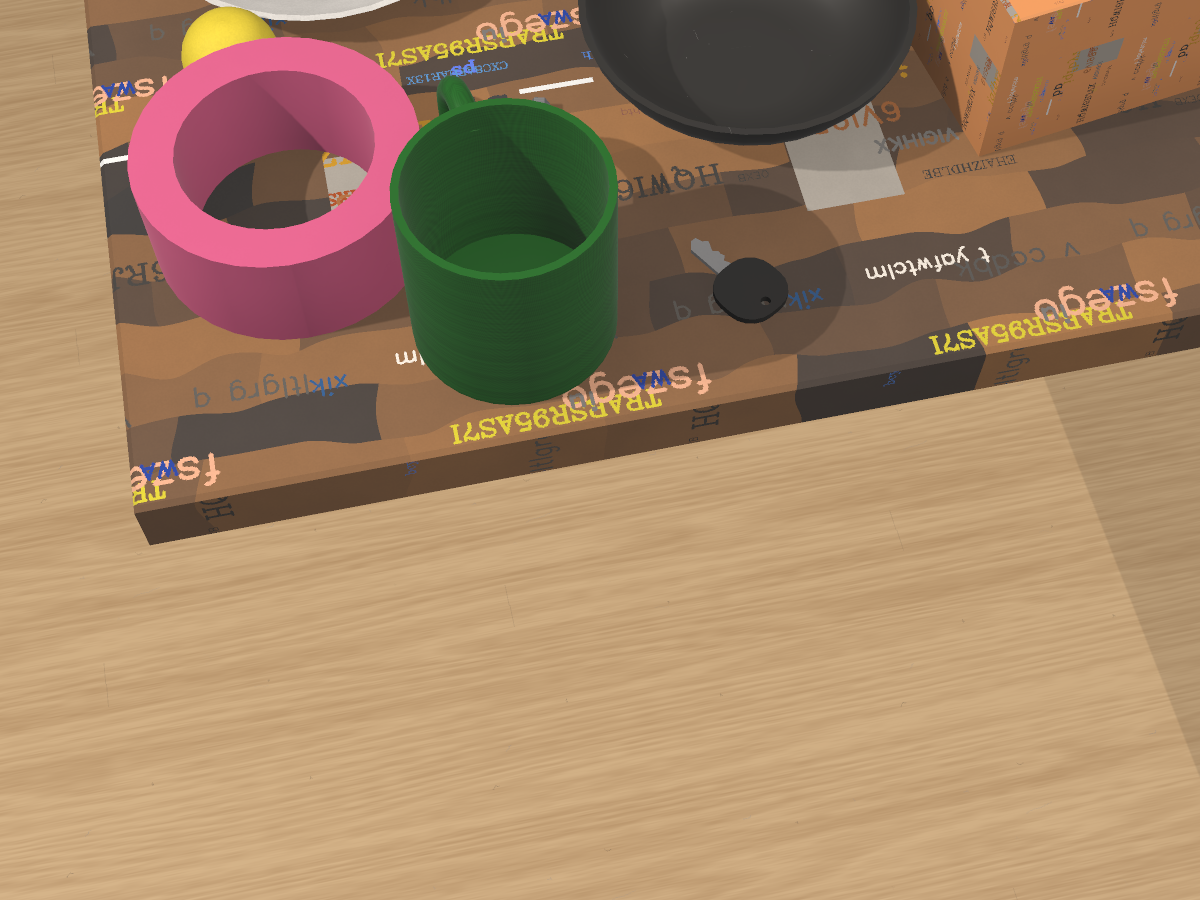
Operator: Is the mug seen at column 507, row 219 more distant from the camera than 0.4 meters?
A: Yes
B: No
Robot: A
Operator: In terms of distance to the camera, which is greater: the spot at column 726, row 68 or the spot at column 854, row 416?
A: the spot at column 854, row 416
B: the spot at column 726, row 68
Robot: A
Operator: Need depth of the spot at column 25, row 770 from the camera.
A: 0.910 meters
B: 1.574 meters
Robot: B
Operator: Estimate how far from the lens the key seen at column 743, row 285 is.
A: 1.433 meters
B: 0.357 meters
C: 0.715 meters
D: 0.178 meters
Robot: C
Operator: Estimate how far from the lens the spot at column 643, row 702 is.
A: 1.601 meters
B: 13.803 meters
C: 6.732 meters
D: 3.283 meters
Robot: A
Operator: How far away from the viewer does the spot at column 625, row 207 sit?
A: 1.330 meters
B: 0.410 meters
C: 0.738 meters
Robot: C
